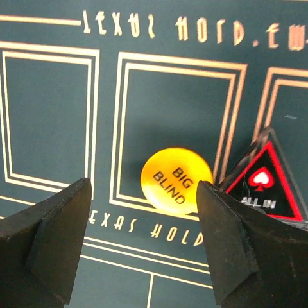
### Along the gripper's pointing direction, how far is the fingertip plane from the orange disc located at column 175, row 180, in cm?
1.5 cm along the approach axis.

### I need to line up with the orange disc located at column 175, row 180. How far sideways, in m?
That's 0.021 m right.

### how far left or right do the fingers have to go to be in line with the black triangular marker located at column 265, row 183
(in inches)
Should be 3.0 in right.

